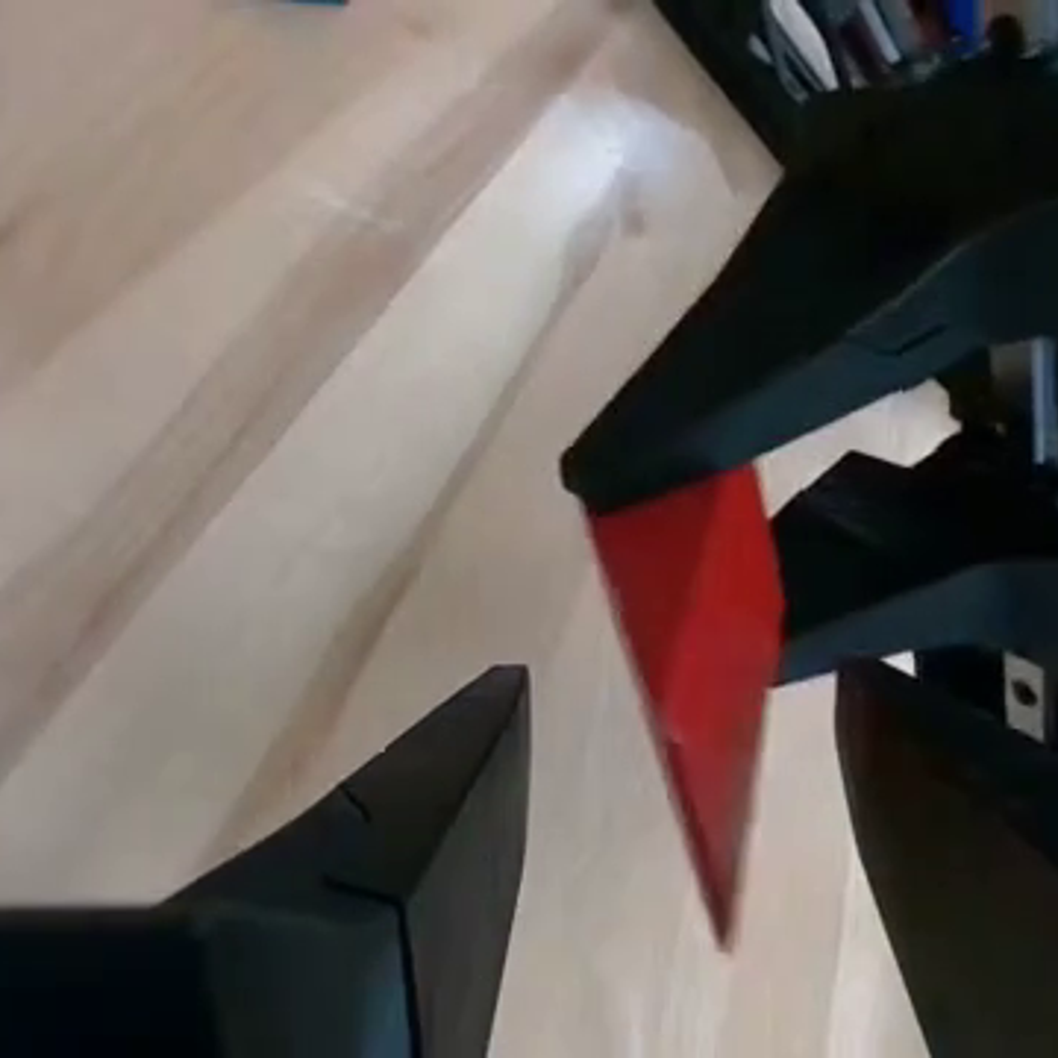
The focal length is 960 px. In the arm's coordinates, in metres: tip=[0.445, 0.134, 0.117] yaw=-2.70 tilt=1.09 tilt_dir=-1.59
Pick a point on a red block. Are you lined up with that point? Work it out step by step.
Red block: pixel (686, 548)
Spot straight below the gripper: (673, 696)
Error right in the image ≈ -0.006 m
Error up in the image ≈ 0.013 m
Image right, in the arm's axes = (cos(yaw), sin(yaw)) = (cos(-2.70), sin(-2.70)) = (-0.904, -0.427)
Image up, in the arm's axes = (-sin(yaw), cos(yaw)) = (0.427, -0.904)
Move = error right * image right + error up * image up = -0.006 * (-0.904, -0.427) + 0.013 * (0.427, -0.904) = (0.011, -0.009) m
New position = tip + move = (0.445, 0.134) + (0.011, -0.009) = (0.456, 0.125) m
Length of the move = sqrt(0.011^2 + (-0.009)^2) = 0.014 m
Lined up (within 0.02 m)? 0.014 < 0.02, so yes
